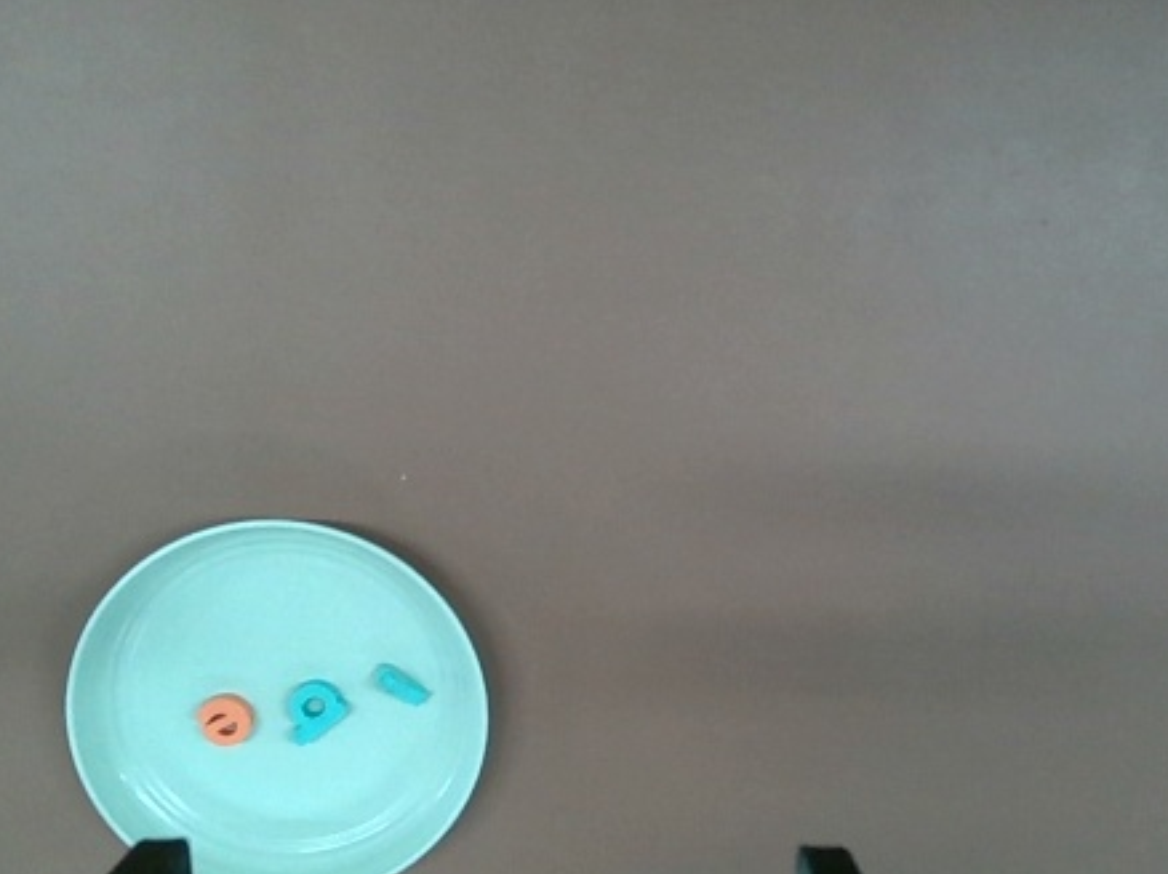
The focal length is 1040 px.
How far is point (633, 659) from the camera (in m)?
0.526
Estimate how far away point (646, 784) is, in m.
0.540
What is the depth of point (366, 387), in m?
0.489
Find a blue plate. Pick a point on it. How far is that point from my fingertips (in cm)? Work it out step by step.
Where the fingertips would meet: at (503, 869), depth ≈ 16.4 cm
Blue plate: at (265, 611), depth ≈ 50.4 cm
Forward = object depth - fingertip depth = 50.4 - 16.4 = 34.0 cm
Right of the fingertips ≈ -13.9 cm
Down from the fingertips ≈ -0.3 cm
Straight-line distance = √(forward² + right² + down²) = √(34.0² + (-13.9)² + (-0.3)²) = 36.7 cm
